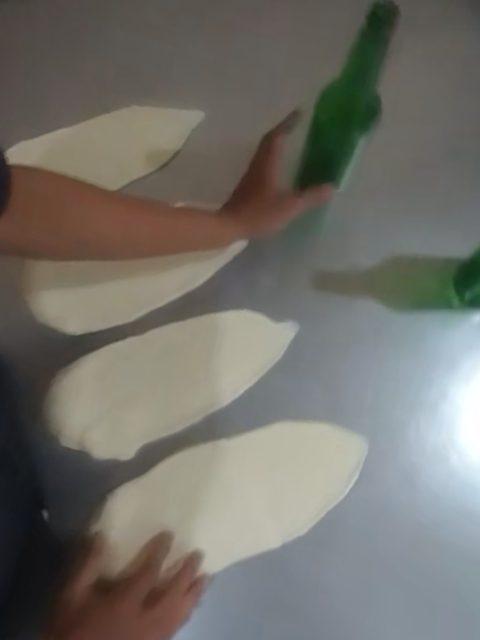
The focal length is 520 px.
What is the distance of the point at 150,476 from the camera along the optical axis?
0.605 m

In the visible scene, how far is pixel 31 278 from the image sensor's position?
0.641 metres

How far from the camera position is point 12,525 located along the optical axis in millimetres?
534

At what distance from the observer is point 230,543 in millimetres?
595

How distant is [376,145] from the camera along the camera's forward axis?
2.848 feet

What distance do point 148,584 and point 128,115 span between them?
1.971 feet

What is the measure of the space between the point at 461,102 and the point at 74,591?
811 mm

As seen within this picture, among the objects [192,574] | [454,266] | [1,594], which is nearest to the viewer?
[1,594]

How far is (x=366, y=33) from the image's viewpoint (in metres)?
0.485

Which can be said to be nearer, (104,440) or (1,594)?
(1,594)

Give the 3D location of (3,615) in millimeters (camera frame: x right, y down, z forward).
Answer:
(-221, 276, 482)

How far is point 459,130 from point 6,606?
0.850m

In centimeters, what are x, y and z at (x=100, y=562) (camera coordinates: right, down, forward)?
(-14.5, 25.1, 53.7)

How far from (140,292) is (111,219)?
5.91 inches

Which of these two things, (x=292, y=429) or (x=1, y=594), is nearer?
(x=1, y=594)

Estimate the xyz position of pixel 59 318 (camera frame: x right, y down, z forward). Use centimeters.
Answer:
(-22.9, -0.1, 65.0)

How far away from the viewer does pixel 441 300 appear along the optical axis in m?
0.690

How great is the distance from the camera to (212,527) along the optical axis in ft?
1.964

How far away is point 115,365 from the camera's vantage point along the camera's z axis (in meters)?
0.633

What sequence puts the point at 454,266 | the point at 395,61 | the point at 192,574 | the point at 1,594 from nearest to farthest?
1. the point at 1,594
2. the point at 192,574
3. the point at 454,266
4. the point at 395,61

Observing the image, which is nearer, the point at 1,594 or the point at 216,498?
the point at 1,594

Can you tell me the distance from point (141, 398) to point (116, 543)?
164 millimetres

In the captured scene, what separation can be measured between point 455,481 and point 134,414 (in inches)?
16.84
